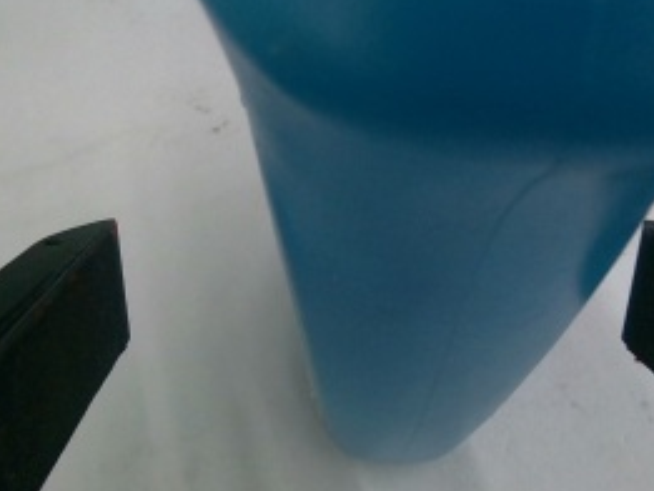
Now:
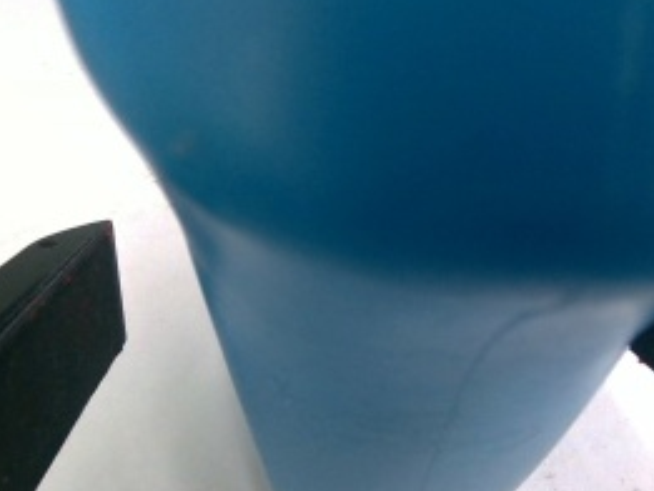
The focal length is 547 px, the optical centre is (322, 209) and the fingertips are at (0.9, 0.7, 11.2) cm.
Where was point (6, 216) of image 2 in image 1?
[58, 138]
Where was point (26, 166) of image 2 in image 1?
[73, 91]
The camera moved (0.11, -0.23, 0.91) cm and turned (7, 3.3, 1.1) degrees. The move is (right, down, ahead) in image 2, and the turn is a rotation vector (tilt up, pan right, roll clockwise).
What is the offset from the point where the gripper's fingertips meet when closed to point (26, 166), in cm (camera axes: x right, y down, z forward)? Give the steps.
Match in image 1: (73, 91)
Lens distortion: small, but the shift is too small to rely on once the turn is undone
Depth by eye: about 22.8 cm
Right of the camera = (x - centre x) * depth / focal length = (26 - 322) * 22.8 / 547 = -12.3 cm
Down from the camera = (y - centre y) * depth / focal length = (166 - 209) * 22.8 / 547 = -1.8 cm
Offset = (right, down, depth) - fingertips = (-12.3, -1.8, 22.8) - (0.9, 0.7, 11.2) = (-13.2, -2.5, 11.6) cm
Between the fingers? no
